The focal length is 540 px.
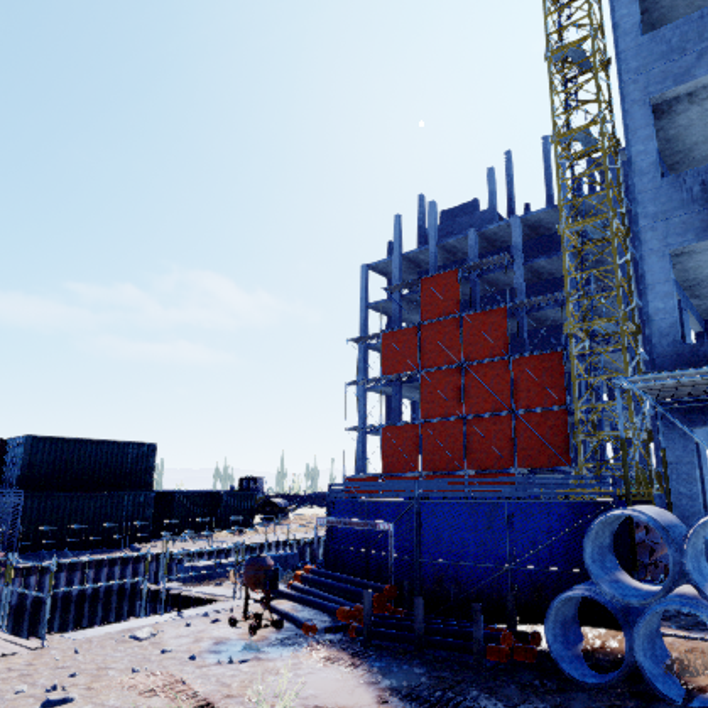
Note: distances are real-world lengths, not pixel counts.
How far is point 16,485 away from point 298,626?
70.8 ft

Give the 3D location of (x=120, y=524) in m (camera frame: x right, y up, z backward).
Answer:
(-10.97, -8.25, -27.66)

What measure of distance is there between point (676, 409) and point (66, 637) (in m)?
12.6

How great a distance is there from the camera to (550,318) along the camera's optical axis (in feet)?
133

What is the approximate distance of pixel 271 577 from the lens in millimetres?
10203

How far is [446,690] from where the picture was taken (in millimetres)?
7068

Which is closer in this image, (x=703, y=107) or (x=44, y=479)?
(x=703, y=107)

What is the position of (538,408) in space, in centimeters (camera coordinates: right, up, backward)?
(1269, -370, -3543)

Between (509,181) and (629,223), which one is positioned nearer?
(629,223)

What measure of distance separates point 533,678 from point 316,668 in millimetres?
3128

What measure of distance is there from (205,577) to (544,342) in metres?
33.7

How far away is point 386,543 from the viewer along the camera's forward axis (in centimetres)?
1165

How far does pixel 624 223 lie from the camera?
83.1 feet

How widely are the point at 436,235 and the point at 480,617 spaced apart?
140 ft

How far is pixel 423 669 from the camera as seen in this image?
773 centimetres

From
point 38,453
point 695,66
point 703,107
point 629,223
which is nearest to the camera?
point 695,66

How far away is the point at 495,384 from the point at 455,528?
2914cm

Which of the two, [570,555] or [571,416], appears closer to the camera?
[570,555]

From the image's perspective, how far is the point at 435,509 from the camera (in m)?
10.5

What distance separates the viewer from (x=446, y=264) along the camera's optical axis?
5081cm

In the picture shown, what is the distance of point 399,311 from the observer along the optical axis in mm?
48484

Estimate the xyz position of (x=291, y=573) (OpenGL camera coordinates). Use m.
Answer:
(-1.84, -6.93, -17.35)

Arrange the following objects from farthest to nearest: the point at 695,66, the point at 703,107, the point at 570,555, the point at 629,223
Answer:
the point at 629,223, the point at 703,107, the point at 695,66, the point at 570,555
